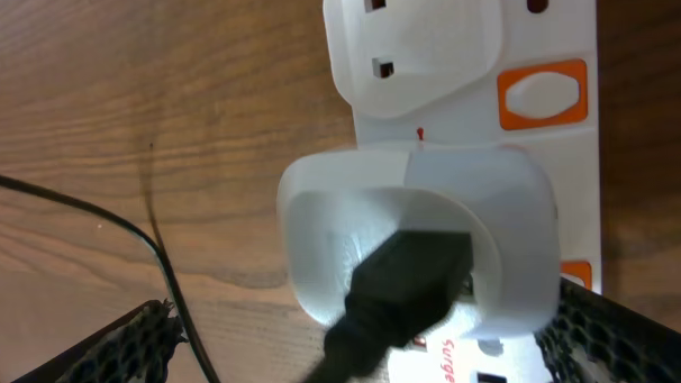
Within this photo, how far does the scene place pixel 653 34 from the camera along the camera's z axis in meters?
0.096

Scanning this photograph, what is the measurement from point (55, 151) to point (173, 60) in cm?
13.0

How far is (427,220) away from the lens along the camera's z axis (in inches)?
2.96

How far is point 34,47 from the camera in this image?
22.3cm

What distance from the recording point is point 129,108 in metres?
0.196

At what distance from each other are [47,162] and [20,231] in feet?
0.282

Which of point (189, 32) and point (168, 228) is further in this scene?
point (168, 228)

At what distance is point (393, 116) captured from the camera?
0.105m

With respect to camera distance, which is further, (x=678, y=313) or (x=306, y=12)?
(x=306, y=12)

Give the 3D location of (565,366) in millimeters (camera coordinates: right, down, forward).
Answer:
(47, 37, 76)

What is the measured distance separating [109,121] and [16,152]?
0.117m

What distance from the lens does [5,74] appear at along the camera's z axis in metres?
0.244

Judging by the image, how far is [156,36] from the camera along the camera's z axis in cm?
17.6

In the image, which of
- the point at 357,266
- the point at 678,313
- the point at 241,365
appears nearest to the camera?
the point at 357,266

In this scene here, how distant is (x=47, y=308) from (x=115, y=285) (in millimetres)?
107

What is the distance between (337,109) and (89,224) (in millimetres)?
200

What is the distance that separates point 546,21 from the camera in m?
0.086

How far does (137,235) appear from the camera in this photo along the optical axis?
0.215 metres

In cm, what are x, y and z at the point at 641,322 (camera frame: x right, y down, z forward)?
(5.1, 2.2, 6.2)

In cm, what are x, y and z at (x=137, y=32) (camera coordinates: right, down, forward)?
(-10.2, -8.0, 18.1)

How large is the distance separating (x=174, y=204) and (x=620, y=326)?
0.194m

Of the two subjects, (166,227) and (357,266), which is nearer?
(357,266)

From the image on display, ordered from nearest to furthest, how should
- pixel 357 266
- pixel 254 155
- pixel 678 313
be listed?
pixel 357 266 < pixel 678 313 < pixel 254 155
